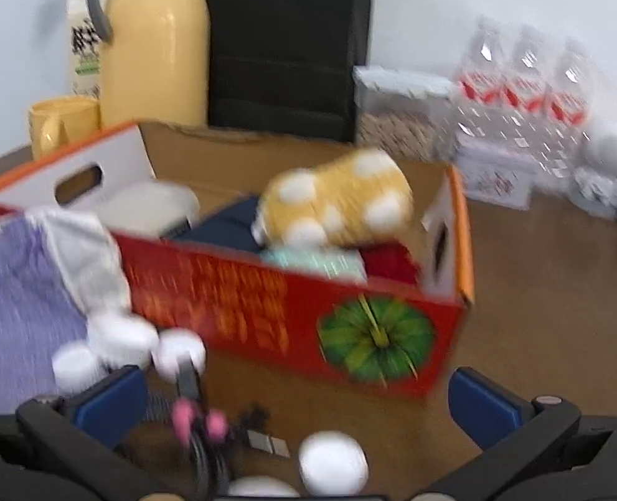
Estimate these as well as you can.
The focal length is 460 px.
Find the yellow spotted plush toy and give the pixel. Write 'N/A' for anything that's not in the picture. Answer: [336, 198]
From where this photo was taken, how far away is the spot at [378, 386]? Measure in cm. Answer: 24 centimetres
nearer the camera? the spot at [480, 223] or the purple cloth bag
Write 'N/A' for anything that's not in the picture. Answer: the purple cloth bag
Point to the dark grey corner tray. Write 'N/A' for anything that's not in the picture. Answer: N/A
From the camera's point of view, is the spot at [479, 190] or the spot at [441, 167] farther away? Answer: the spot at [479, 190]
